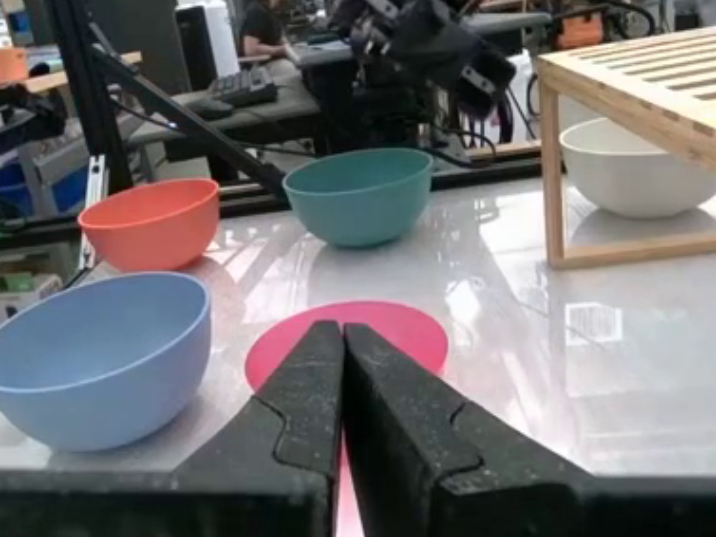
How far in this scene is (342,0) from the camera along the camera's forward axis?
528 millimetres

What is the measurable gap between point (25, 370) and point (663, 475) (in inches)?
15.73

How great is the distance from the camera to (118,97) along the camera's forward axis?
2.588 feet

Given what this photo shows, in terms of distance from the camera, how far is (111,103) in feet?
2.424

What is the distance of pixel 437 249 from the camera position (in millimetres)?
617

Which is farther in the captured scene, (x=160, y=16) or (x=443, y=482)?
(x=160, y=16)

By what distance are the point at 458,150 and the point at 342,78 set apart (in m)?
0.409

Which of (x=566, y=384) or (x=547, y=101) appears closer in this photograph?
(x=566, y=384)

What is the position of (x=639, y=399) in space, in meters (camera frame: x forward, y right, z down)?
(0.385, 0.163, 0.077)

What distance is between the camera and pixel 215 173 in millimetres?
909

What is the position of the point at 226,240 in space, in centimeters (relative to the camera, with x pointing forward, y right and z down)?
(72.1, -15.7, -3.4)

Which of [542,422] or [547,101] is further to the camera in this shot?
[547,101]

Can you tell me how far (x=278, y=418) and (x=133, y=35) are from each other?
252.9 centimetres

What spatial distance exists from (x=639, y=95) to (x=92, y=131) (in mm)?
655

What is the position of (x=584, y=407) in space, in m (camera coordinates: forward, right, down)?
(0.384, 0.131, 0.081)

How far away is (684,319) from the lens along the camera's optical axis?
453mm

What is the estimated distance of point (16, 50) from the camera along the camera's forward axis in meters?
2.256

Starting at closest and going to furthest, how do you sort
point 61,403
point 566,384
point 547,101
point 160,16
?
1. point 61,403
2. point 566,384
3. point 547,101
4. point 160,16

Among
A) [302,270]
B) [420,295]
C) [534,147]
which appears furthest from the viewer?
[534,147]

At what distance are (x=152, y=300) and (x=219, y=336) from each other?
72 mm

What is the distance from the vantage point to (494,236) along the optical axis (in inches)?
24.68

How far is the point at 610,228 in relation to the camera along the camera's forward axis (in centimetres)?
59.5

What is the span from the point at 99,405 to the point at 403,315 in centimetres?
19.8
